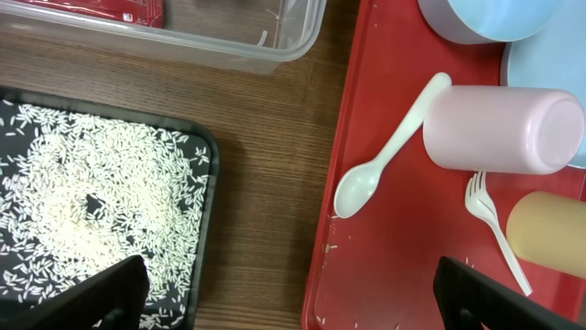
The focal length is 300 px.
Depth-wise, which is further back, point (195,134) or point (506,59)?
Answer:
point (506,59)
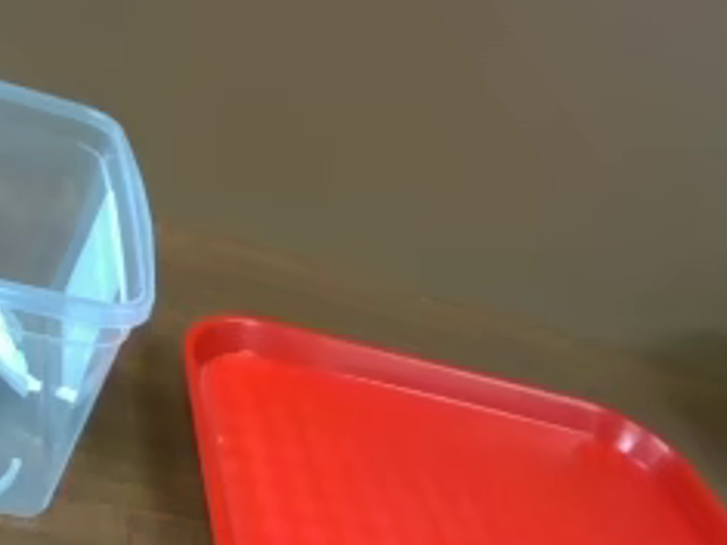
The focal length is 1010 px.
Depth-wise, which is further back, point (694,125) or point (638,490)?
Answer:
point (694,125)
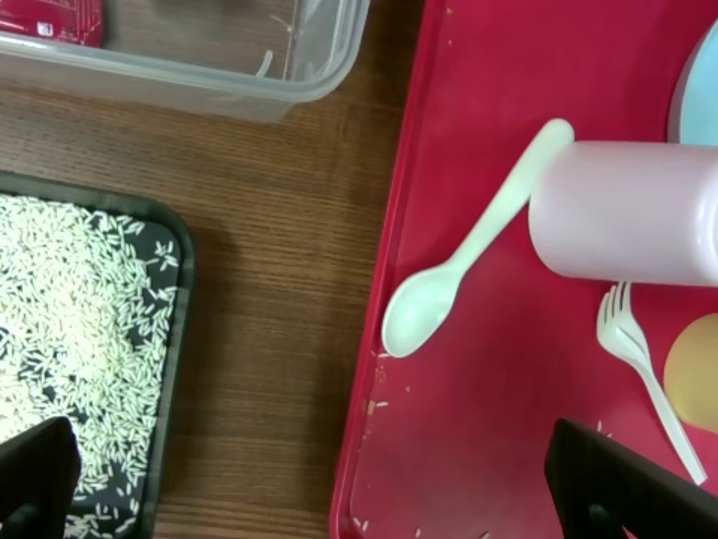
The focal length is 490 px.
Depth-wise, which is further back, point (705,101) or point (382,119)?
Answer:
point (705,101)
